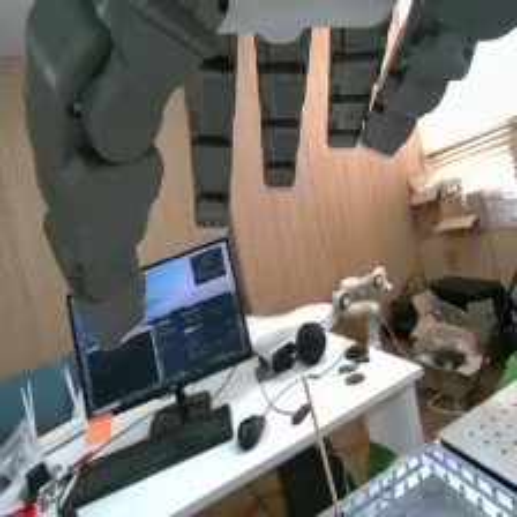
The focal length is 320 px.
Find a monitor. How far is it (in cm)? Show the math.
Position in the image: (192, 326)
Edges: (80, 359), (238, 300)
Apparent size = √((238 - 80)² + (359 - 300)²) = 169 px
Physical size ≈ 52.6 cm
Depth = focal length · physical size / apparent size = 320 · 52.6 / 169 = 99.6 cm
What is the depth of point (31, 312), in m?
2.396
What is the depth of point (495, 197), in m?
2.600
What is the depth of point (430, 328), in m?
2.271
